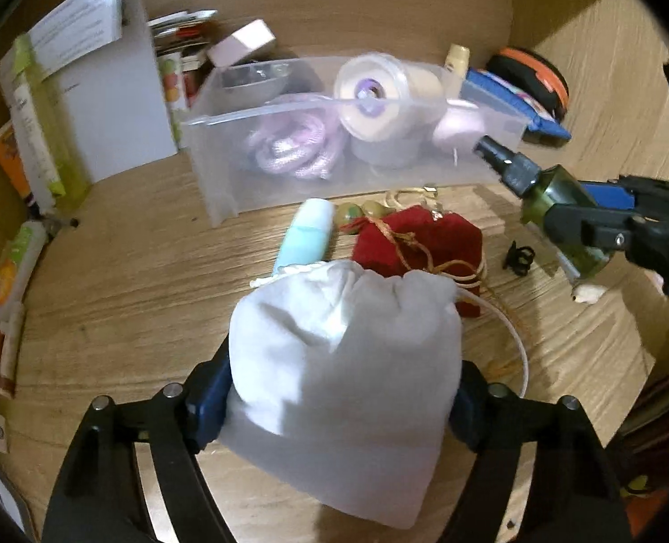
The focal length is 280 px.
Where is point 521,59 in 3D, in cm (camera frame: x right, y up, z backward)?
(28.9, 32.4, -25.5)

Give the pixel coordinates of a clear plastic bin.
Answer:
(228,170)

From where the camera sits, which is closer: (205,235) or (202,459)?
(202,459)

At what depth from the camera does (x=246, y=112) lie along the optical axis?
120 mm

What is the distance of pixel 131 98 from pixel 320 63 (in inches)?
7.75

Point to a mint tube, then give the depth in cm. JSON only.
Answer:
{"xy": [305, 237], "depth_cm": 15.3}

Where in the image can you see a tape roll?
(372,93)

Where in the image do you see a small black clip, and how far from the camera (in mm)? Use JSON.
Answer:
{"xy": [518, 257], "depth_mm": 152}

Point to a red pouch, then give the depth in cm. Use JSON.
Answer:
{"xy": [422, 242], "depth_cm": 14.7}

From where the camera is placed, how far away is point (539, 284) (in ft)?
0.503

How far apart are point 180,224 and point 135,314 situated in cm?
7.6

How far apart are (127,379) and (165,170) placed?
7.93 inches

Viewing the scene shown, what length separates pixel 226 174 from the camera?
5.86 inches

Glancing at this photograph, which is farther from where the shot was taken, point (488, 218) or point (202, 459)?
point (488, 218)

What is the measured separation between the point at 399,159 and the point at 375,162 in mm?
18

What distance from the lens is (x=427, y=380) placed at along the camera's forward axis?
0.077 meters

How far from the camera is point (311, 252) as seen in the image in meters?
0.148

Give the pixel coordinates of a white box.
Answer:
(111, 107)

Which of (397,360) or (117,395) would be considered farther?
(117,395)

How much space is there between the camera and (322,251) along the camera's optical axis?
5.97 inches

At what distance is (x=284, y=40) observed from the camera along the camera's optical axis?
0.887 feet

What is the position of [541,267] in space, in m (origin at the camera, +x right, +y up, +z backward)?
(0.152, 0.002, -0.162)

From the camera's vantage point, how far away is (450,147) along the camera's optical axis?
6.92 inches
